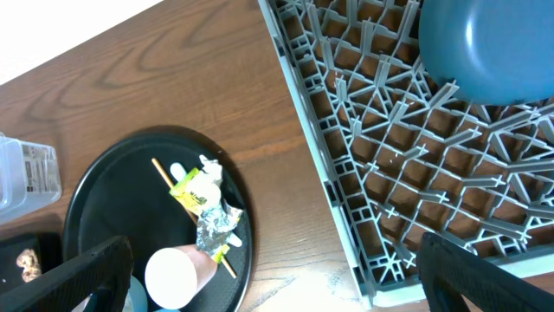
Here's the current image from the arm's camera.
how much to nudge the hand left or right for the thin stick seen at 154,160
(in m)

Left by 0.208 m

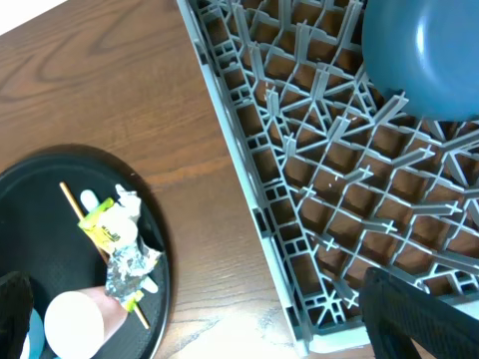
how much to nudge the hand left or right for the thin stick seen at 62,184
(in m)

Left by 0.200 m

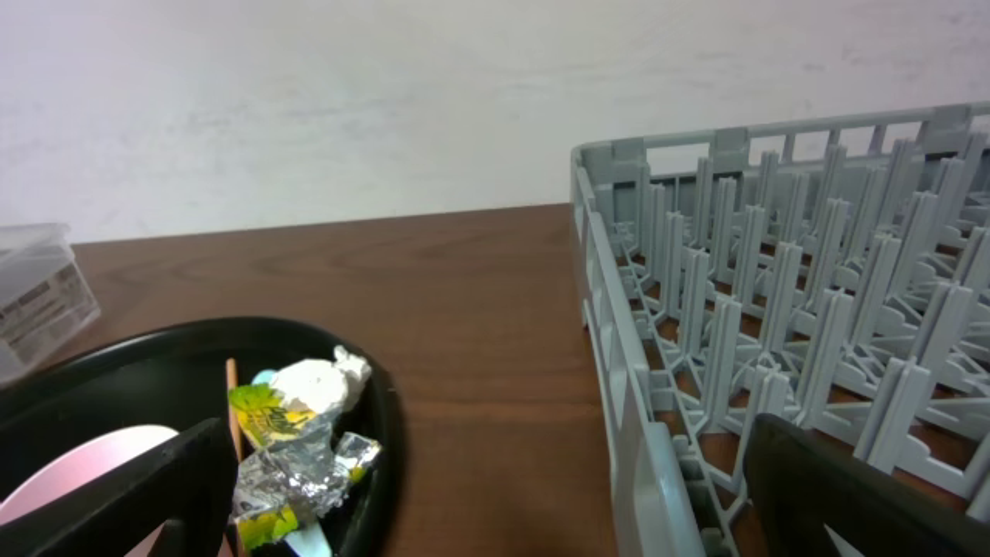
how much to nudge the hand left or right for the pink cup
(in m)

Left by 0.170 m

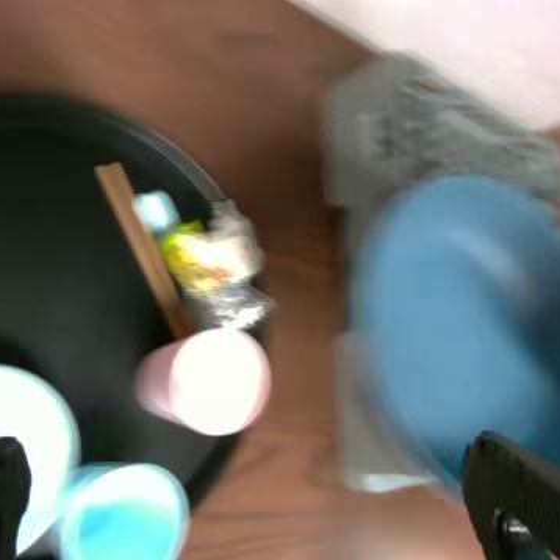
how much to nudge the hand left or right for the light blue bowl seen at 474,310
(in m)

Right by 0.156 m

